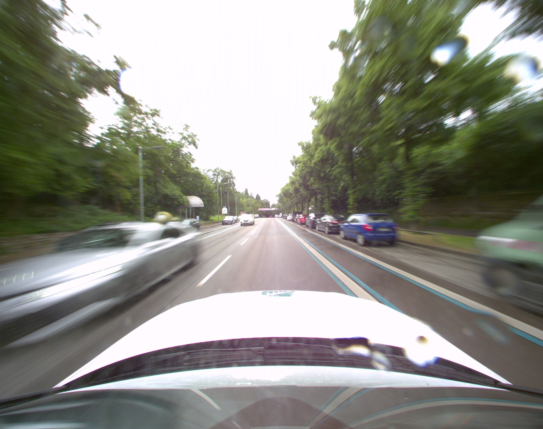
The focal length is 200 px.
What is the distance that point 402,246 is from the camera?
887cm

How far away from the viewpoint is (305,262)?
6.37 meters

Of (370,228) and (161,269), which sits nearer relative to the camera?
(161,269)

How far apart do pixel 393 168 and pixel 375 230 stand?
1342 centimetres

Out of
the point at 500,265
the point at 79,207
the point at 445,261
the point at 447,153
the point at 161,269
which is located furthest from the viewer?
the point at 79,207

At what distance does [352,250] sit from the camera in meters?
8.18

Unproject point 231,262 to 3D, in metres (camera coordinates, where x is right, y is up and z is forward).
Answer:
(-1.43, -1.57, 6.59)

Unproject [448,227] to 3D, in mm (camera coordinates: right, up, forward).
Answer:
(11106, -905, 13005)

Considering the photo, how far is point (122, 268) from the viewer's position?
12.0 feet

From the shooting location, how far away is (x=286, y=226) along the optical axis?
2389 cm

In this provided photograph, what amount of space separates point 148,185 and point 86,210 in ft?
35.6

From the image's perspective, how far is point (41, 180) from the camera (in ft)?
31.9

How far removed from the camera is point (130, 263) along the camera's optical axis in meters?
3.66

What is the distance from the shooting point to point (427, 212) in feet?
54.3

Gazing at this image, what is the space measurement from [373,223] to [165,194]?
25.8 meters

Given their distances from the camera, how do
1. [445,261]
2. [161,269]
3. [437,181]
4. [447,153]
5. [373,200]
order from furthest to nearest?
[373,200], [437,181], [447,153], [445,261], [161,269]

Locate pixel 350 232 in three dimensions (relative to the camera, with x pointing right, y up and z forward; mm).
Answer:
(3915, -1009, 10594)

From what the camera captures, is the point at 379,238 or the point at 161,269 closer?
the point at 161,269

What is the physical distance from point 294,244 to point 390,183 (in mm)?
13209

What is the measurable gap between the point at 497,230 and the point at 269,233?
46.1ft

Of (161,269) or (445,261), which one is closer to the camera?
(161,269)

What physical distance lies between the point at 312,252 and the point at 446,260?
4.18m

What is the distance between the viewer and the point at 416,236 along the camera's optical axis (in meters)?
9.61
